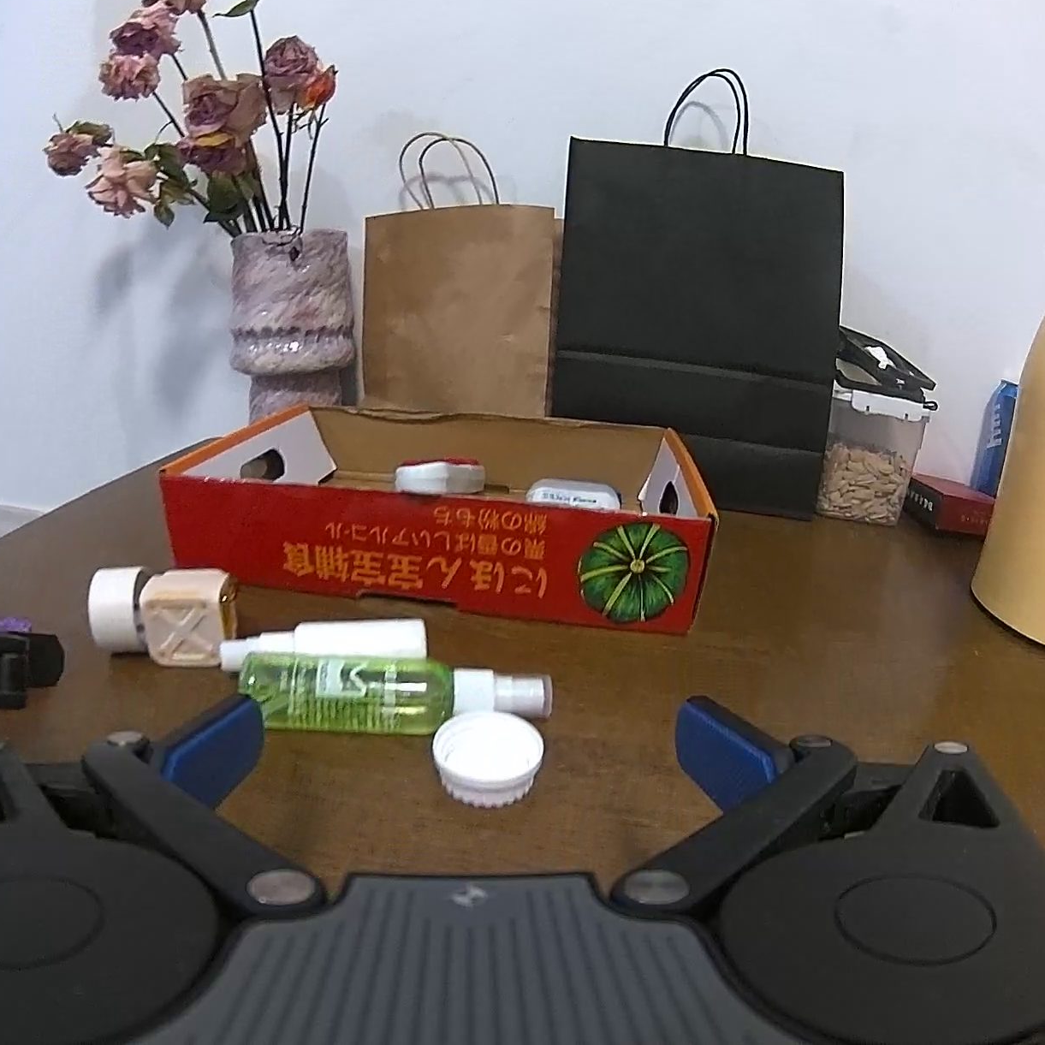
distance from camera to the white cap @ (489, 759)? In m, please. approximately 0.229 m
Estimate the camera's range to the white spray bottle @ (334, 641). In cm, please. approximately 28.2 cm
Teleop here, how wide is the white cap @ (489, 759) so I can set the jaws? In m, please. approximately 0.041 m
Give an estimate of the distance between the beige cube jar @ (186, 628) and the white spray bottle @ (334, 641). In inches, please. approximately 3.1 in
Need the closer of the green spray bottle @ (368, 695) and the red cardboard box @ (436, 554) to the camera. the green spray bottle
